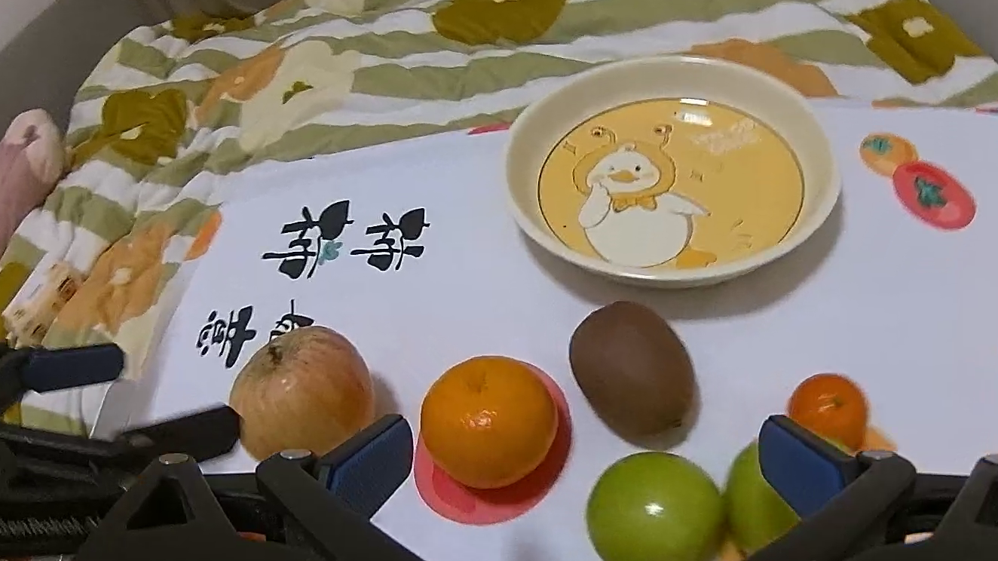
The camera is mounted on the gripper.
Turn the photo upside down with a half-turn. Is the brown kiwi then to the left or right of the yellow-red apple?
Left.

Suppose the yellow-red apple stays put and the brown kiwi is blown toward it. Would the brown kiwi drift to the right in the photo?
No.

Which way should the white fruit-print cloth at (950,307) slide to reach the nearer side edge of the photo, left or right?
Right.

